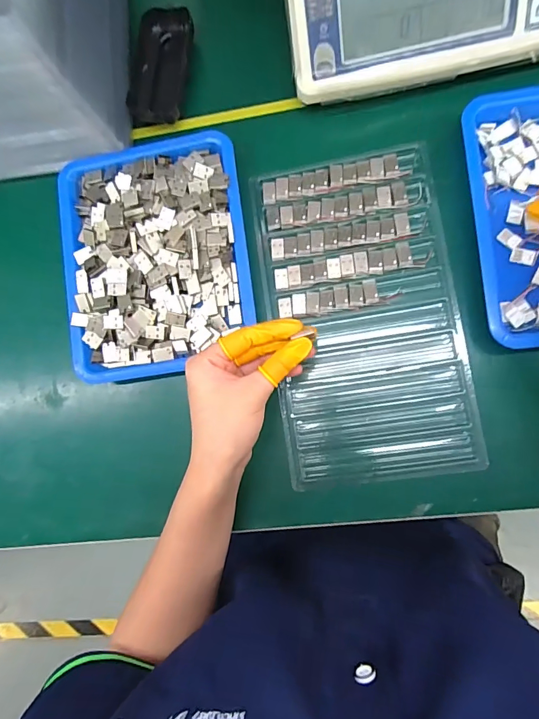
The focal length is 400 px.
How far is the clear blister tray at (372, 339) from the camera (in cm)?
36.0
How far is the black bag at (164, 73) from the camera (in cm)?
39.6
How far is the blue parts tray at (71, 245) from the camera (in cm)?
37.6
